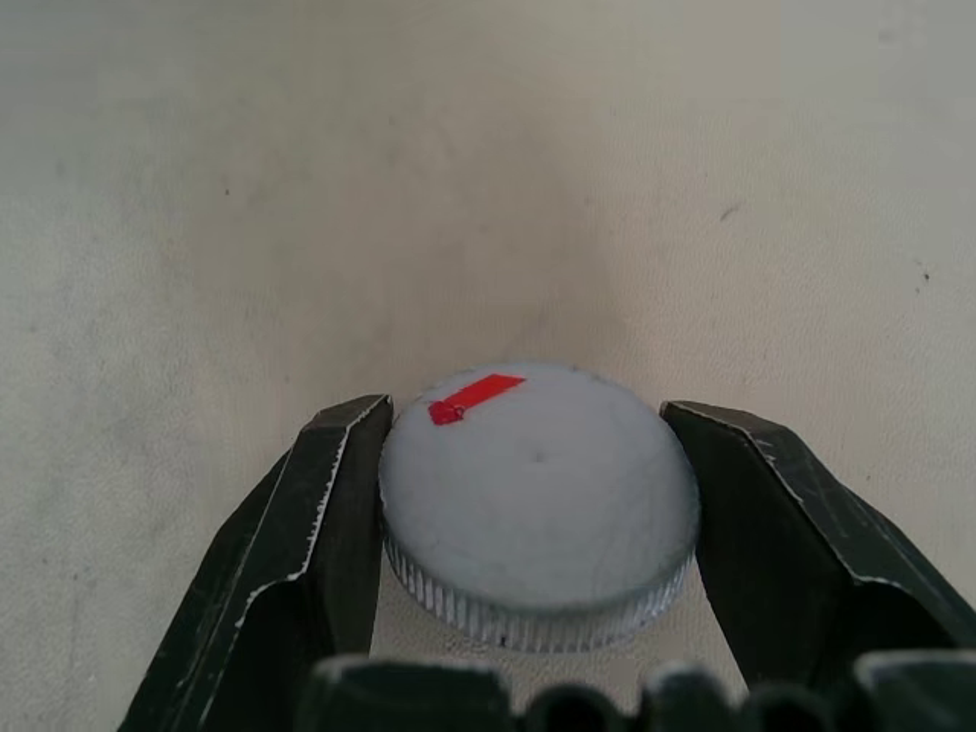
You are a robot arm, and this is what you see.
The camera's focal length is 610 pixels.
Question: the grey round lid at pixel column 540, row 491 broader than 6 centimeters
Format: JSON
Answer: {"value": false}

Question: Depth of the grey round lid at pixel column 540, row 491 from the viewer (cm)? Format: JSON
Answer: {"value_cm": 8.0}

